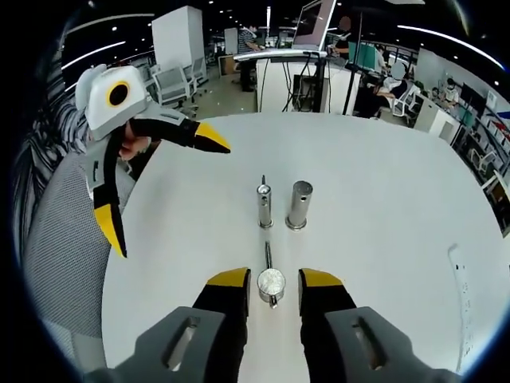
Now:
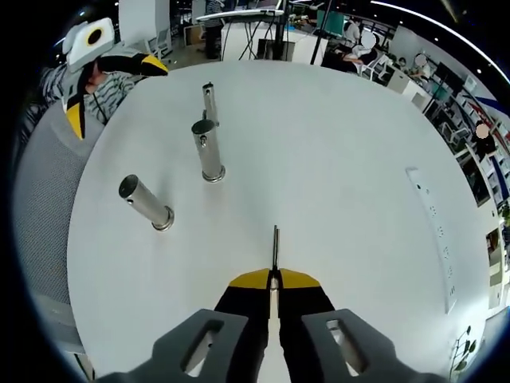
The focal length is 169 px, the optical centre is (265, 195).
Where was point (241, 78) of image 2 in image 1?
[289, 142]
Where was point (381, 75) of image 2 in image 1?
[411, 106]
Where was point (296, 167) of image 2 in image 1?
[351, 280]
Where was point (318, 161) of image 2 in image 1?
[372, 269]
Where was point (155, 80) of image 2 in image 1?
hidden
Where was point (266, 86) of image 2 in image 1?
[318, 157]
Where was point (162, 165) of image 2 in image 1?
[208, 268]
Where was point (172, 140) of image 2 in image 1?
[216, 235]
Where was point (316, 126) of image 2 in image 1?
[372, 219]
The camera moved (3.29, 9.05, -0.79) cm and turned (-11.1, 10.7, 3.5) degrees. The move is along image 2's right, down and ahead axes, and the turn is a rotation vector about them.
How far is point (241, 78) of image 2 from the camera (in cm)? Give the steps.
Match in image 1: (289, 142)
Lens distortion: too large to triangulate
Depth ≈ 30.2 cm
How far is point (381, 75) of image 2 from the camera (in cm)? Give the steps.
Match in image 1: (411, 106)
Lens distortion: too large to triangulate
Depth ≈ 206.6 cm
